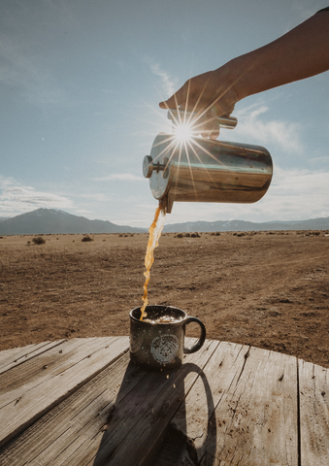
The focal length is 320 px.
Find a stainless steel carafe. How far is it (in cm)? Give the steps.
Position in the image: (207, 170)
Opposite edges: (143, 168), (272, 172)
Size in the image = √((272 - 143)² + (172 - 168)²) = 129 px
Physical size ≈ 18.4 cm
Distance from the camera = focal length × physical size / size in the image = 320 × 18.4 / 129 = 45.6 cm
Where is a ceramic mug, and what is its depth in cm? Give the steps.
Position in the image: (161, 338)
Opposite edges: (130, 347), (204, 326)
Size in the image = √((204 - 130)² + (347 - 326)²) = 77 px
Physical size ≈ 12.1 cm
Distance from the camera = focal length × physical size / size in the image = 320 × 12.1 / 77 = 50.3 cm
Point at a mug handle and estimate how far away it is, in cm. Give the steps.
Position in the image: (201, 337)
Opposite edges: (193, 351), (198, 319)
Size in the image = √((198 - 193)² + (351 - 319)²) = 32 px
Physical size ≈ 5.7 cm
Distance from the camera = focal length × physical size / size in the image = 320 × 5.7 / 32 = 57.0 cm
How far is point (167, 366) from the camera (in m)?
0.512
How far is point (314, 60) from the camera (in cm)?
38.3
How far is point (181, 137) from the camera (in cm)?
44.5
